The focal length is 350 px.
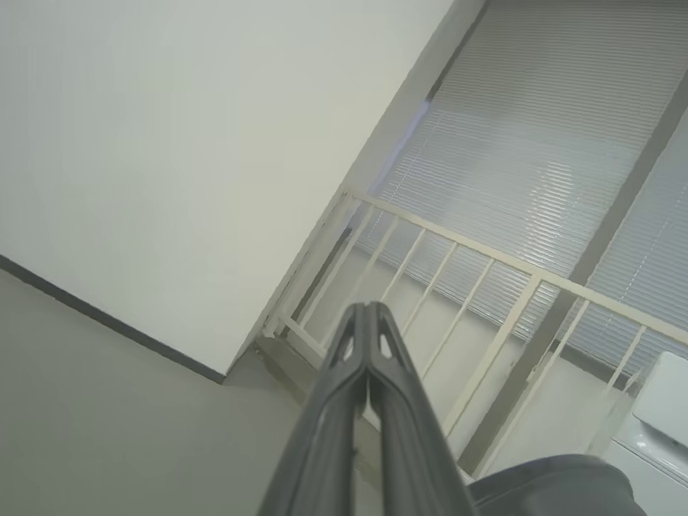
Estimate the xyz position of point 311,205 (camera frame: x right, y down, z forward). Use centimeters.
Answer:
(-11.8, -19.4, 130.6)

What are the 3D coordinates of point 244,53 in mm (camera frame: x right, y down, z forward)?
(-339, -701, 1201)

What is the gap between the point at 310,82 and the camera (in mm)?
1237

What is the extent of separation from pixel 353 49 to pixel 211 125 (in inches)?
22.34

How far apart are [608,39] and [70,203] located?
2248mm

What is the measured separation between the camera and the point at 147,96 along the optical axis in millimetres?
1194

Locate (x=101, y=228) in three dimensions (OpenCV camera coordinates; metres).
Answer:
(-0.819, -0.099, 1.241)

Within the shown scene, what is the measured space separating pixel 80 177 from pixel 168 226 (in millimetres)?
315

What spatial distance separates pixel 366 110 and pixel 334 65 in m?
0.191

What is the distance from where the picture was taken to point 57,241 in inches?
48.55

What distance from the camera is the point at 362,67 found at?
1.246m

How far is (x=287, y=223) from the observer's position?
4.283ft

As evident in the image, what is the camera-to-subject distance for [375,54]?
1.243 meters

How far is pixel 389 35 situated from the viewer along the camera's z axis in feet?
4.058

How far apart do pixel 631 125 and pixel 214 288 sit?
5.726 ft

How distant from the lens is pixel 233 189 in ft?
4.154

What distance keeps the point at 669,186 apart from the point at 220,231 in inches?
64.39

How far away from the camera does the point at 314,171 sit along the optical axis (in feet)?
4.227
